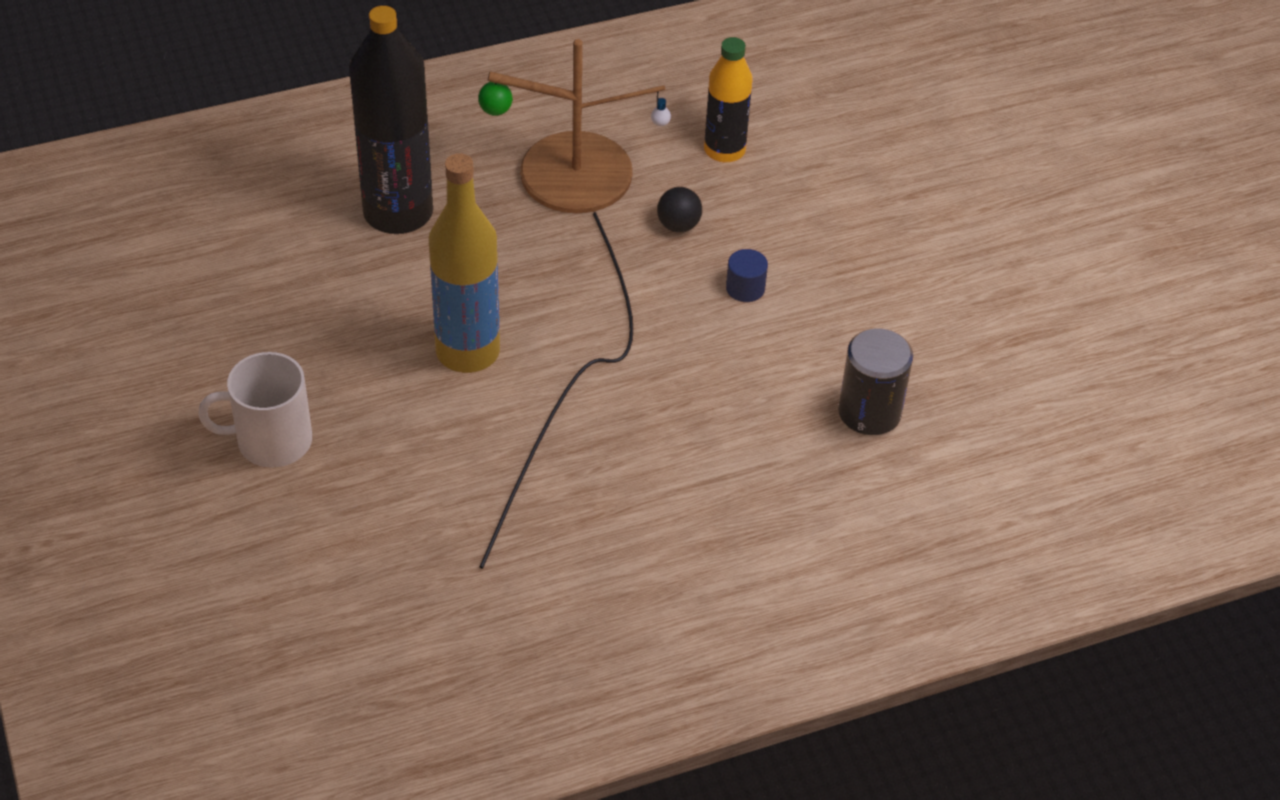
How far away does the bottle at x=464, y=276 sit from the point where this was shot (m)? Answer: The camera's distance to the bottle at x=464, y=276 comes out to 2.37 meters.
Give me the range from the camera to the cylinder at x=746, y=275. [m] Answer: In this image, the depth of the cylinder at x=746, y=275 is roughly 2.54 meters.
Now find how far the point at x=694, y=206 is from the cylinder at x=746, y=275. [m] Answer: Measured point to point, the cylinder at x=746, y=275 and the point at x=694, y=206 are 0.13 meters apart.
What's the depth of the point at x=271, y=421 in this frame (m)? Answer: The camera depth at the point at x=271, y=421 is 2.33 meters.
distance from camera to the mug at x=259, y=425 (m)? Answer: From where the picture was taken, the mug at x=259, y=425 is about 2.34 meters away.
